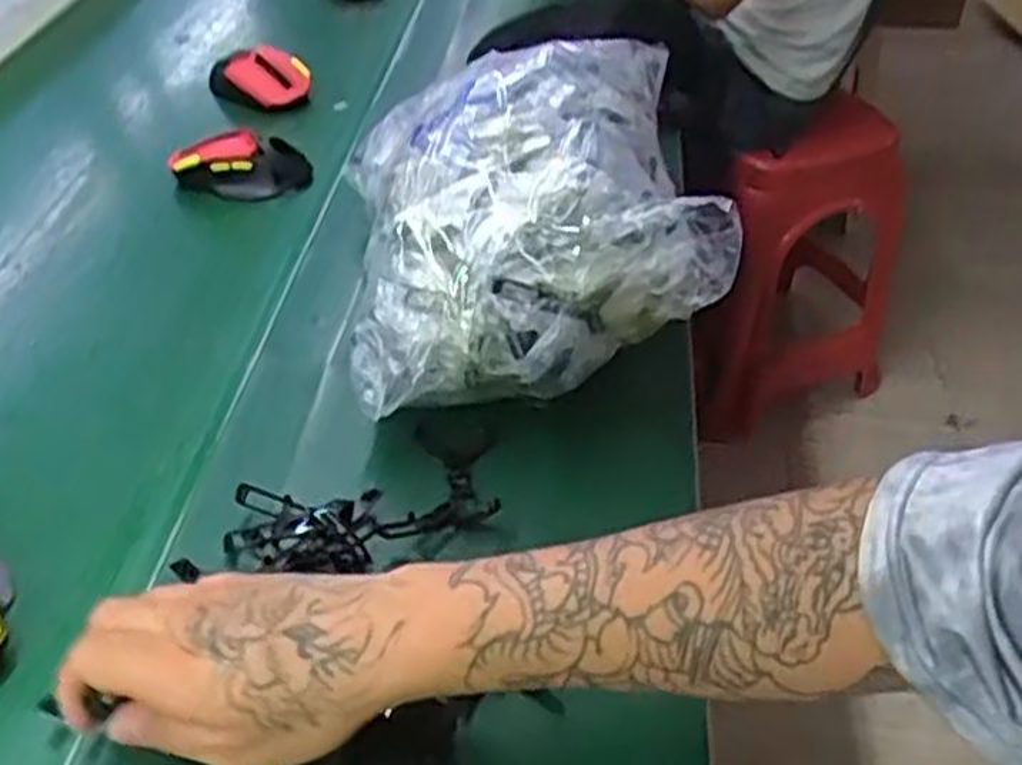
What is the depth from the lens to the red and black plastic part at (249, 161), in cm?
85.8
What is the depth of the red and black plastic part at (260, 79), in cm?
98.3
